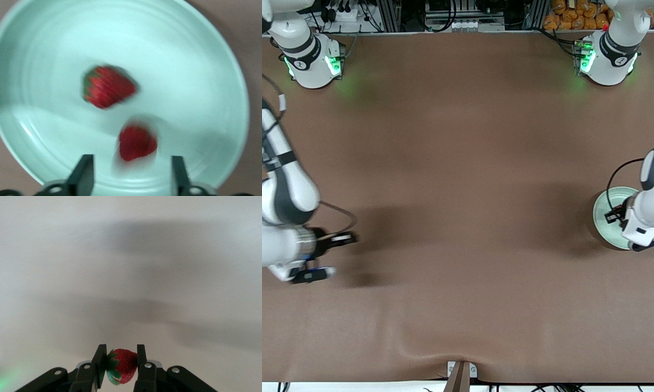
Input: tcp to the mint-green plate at [34, 40] along the approach axis, how far
Output: about 1.4 inches
Input: Does the mint-green plate at [34, 40] appear on the left or right relative to the tool tip?
Output: left
